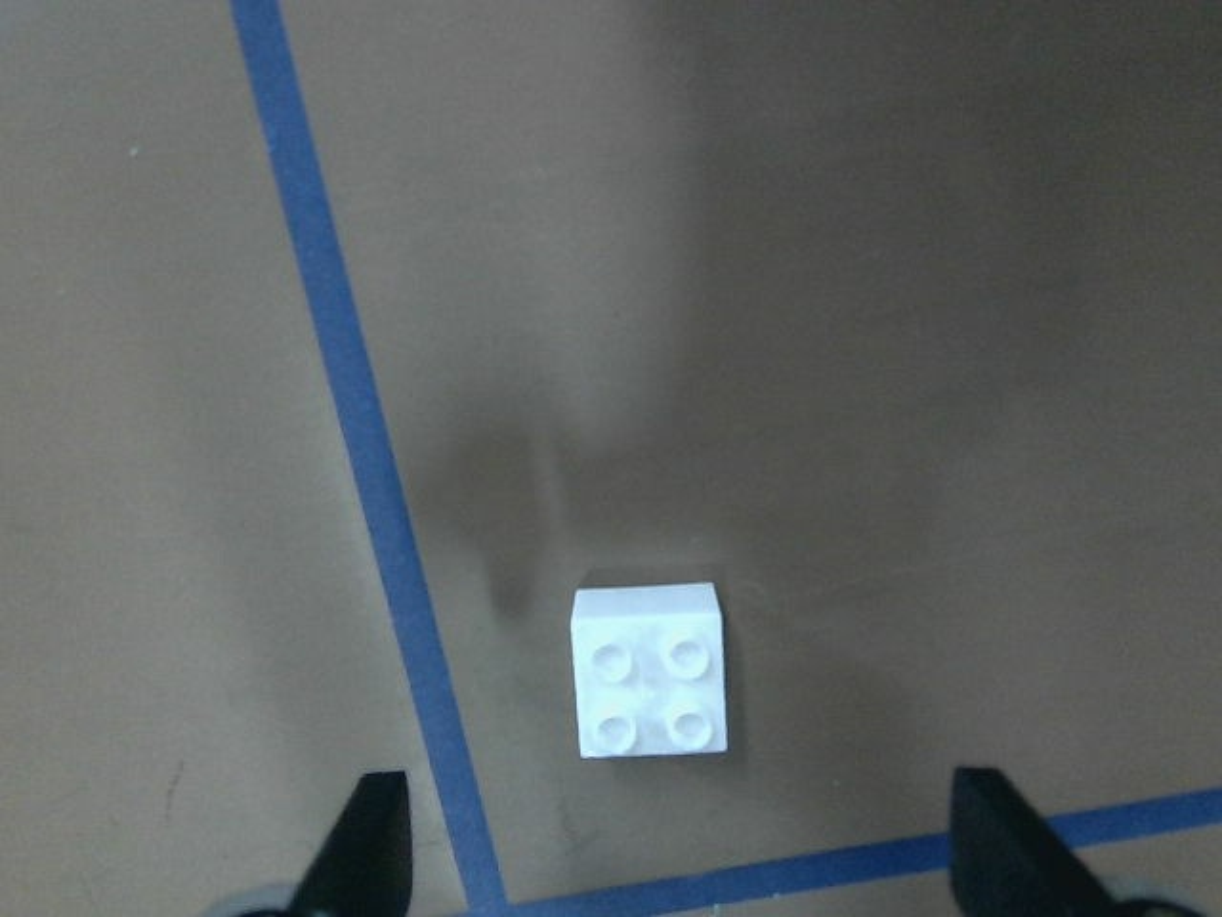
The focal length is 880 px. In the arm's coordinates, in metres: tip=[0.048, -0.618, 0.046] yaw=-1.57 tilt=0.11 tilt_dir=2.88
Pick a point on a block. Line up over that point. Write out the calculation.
Block: at (650, 669)
Spot straight below the gripper: (678, 705)
Offset right in the picture ≈ -0.006 m
Offset up in the picture ≈ 0.007 m
Picture right, in the arm's axes = (cos(yaw), sin(yaw)) = (cos(-1.57), sin(-1.57)) = (0.001, -1.000)
Picture up, in the arm's axes = (-sin(yaw), cos(yaw)) = (1.000, 0.001)
Move = offset right · picture right + offset up · picture up = -0.006 · (0.001, -1.000) + 0.007 · (1.000, 0.001) = (0.007, 0.006) m
Target = tip + move = (0.048, -0.618) + (0.007, 0.006) = (0.055, -0.612) m
Length of the move = √(0.007² + 0.006²) = 0.009 m
Already lined up (within 0.02 m)? 0.009 < 0.02, so yes
